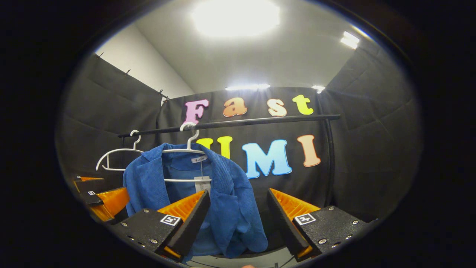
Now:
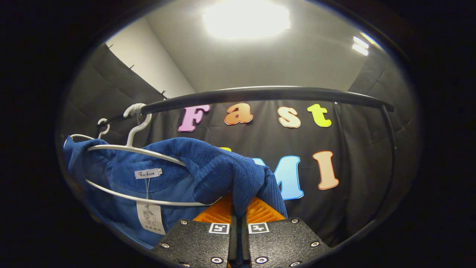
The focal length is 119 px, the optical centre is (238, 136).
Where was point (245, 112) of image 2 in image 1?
[240, 106]
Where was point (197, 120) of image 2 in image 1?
[199, 115]
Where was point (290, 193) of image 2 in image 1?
[281, 169]
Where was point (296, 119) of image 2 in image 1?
[283, 109]
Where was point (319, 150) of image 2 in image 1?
[302, 134]
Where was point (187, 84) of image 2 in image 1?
[179, 78]
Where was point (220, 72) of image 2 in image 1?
[210, 65]
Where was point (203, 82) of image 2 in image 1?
[194, 76]
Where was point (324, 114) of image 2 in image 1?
[307, 103]
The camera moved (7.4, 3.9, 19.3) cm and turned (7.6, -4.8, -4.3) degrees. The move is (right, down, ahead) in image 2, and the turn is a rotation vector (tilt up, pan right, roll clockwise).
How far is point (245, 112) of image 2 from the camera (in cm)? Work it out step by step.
Same point in image 1: (240, 106)
Lens distortion: too large to triangulate
Estimated depth ≈ 93.5 cm
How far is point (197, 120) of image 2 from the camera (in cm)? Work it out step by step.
Same point in image 1: (199, 115)
Lens distortion: too large to triangulate
Estimated depth ≈ 94.2 cm
